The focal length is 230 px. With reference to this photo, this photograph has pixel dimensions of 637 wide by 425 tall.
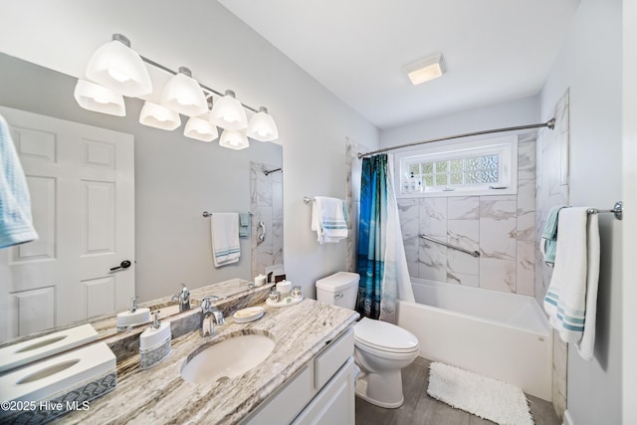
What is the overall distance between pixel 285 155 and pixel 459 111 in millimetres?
2174

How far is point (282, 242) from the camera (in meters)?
1.59

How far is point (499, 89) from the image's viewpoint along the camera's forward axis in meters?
2.08

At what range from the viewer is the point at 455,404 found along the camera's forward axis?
151 cm

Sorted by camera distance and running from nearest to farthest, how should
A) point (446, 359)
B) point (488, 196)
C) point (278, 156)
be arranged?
point (278, 156) → point (446, 359) → point (488, 196)

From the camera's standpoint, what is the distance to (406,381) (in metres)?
1.74

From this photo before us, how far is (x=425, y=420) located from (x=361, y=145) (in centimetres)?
242

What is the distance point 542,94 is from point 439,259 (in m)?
1.85

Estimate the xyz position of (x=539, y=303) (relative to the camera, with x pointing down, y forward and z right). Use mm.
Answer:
(798, 1983, 1951)

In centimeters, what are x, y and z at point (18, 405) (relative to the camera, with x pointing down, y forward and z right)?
(43, 50, -67)

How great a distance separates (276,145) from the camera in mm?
1539

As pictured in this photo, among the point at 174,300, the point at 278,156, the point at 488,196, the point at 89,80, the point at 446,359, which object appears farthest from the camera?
the point at 488,196

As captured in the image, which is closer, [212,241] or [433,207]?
[212,241]

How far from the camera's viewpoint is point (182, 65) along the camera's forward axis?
1095mm

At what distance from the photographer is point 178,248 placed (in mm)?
1034

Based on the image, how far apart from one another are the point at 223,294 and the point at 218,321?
6.7 inches

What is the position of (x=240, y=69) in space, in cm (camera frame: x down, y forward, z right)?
(-85, 134, -46)

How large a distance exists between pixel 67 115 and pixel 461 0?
1853mm

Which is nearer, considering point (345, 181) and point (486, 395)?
point (486, 395)

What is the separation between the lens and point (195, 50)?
3.72 ft

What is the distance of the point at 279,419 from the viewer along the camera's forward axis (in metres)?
0.71

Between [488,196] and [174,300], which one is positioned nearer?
[174,300]

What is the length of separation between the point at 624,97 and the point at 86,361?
4.77 feet
